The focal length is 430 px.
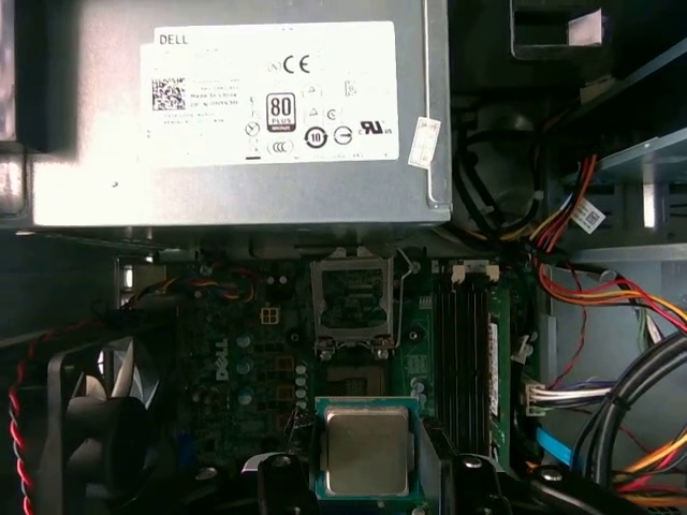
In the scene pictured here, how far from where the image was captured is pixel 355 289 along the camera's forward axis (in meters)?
0.27

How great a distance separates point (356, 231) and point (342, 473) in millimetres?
88

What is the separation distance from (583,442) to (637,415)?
100 millimetres

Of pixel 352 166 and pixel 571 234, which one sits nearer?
pixel 352 166

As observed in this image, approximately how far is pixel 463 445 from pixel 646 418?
0.13 meters

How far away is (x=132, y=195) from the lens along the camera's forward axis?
0.13 metres

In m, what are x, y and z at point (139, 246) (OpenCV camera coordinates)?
(-0.115, -0.009, 0.237)

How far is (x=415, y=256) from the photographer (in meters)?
0.28

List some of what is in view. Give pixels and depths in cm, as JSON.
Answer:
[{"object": "white label", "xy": [237, 107], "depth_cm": 12.9}, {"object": "cpu", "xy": [367, 449], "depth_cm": 15.0}]

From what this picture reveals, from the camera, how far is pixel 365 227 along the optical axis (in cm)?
15.0

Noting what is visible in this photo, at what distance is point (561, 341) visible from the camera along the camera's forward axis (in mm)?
280

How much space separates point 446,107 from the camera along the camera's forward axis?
130mm

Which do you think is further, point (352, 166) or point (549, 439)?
point (549, 439)

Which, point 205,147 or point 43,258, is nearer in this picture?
point 205,147

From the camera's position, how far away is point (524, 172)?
0.28 meters

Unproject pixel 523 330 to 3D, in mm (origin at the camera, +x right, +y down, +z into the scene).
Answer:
(112, 43, 264)

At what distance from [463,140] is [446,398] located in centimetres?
16.9

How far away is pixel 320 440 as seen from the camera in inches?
5.80
